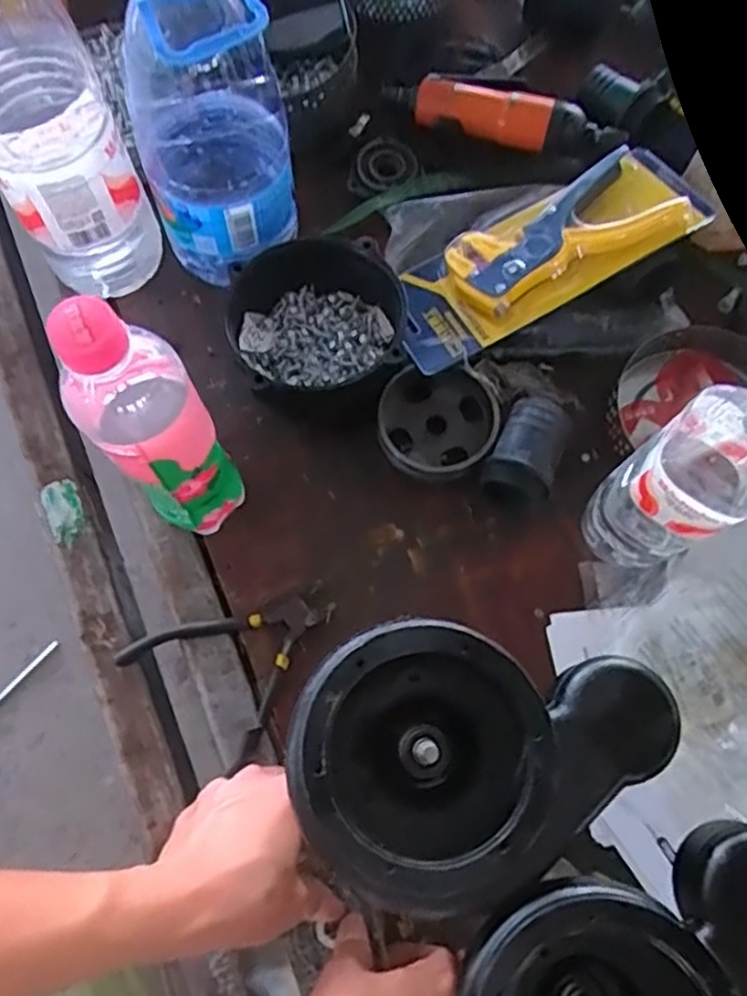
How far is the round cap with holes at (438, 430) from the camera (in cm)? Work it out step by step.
Opposite edges: (376, 423), (500, 423)
Physical size across the view ≈ 9.1 cm
Size in pixels = 500 − 376 = 124 px
Focal length ≈ 720 px
Depth = focal length × physical size / size in pixels = 720 × 9.1 / 124 = 52.8 cm
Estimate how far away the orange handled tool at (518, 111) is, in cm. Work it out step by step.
Opposite edges: (380, 93), (625, 140)
Physical size across the view ≈ 20.9 cm
Size in pixels = √((625 − 380)² + (140 − 93)²) = 249 px
Depth = focal length × physical size / size in pixels = 720 × 20.9 / 249 = 60.4 cm
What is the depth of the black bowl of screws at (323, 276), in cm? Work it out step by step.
Opposite edges: (225, 316), (406, 315)
Physical size across the view ≈ 13.4 cm
Size in pixels = √((406 − 225)² + (316 − 315)²) = 181 px
Depth = focal length × physical size / size in pixels = 720 × 13.4 / 181 = 53.3 cm
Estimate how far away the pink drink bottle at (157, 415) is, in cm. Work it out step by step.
Opposite edges: (50, 311), (239, 508)
Physical size across the view ≈ 15.9 cm
Size in pixels = √((239 − 50)² + (508 − 311)²) = 273 px
Depth = focal length × physical size / size in pixels = 720 × 15.9 / 273 = 41.9 cm
